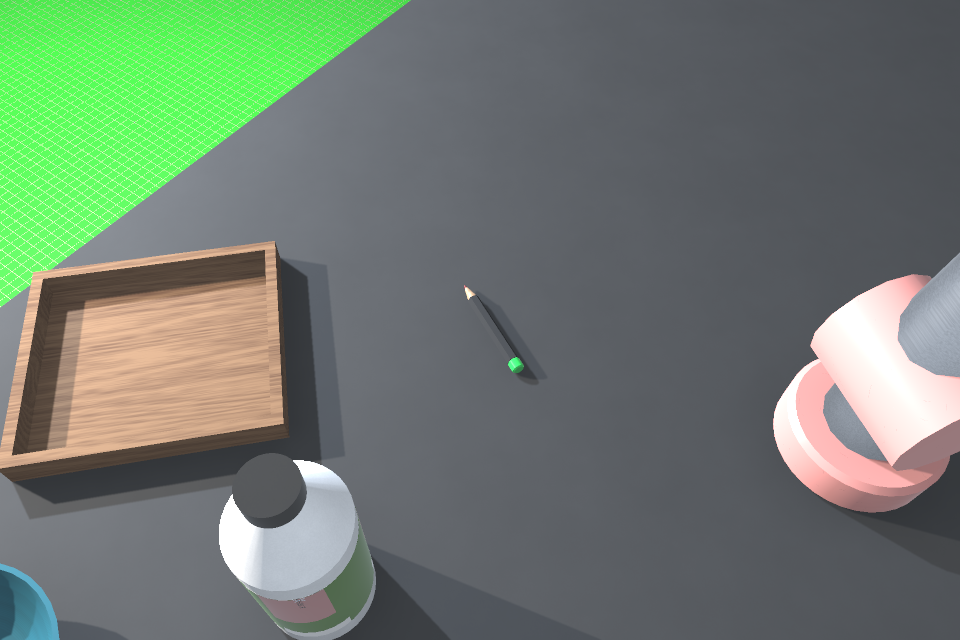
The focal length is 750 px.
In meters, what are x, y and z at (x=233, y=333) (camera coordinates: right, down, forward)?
(-0.181, 0.010, 0.553)

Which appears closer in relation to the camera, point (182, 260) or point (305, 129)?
point (182, 260)

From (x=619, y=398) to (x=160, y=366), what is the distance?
0.327m

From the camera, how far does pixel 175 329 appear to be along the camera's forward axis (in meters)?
0.555

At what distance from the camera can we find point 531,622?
0.444 meters

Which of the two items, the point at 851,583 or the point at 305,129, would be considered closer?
the point at 851,583

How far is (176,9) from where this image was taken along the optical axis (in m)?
2.263

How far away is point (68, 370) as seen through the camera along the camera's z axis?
1.749ft

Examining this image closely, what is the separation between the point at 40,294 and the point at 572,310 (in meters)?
0.392

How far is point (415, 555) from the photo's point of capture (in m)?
0.466

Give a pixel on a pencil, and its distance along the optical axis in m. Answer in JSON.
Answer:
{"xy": [494, 332], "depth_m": 0.551}

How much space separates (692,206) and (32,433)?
52.7 centimetres

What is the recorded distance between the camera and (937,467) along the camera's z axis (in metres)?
0.467

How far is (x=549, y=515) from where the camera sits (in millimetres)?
482

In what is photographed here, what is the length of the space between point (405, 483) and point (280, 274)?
201 millimetres

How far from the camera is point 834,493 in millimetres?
477

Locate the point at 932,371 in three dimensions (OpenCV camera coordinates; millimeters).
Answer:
(241, 27, 400)

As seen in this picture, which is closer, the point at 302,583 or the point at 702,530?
the point at 302,583
